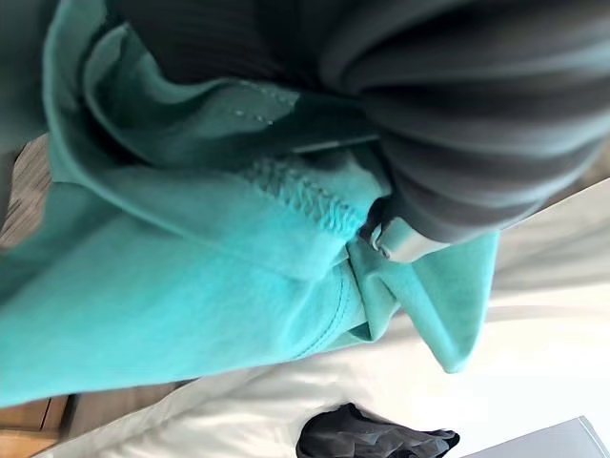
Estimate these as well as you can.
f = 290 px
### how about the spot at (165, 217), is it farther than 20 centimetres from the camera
nope

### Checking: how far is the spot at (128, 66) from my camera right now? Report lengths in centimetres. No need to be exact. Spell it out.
ten centimetres

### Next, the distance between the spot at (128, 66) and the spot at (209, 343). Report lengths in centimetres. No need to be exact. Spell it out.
nine centimetres

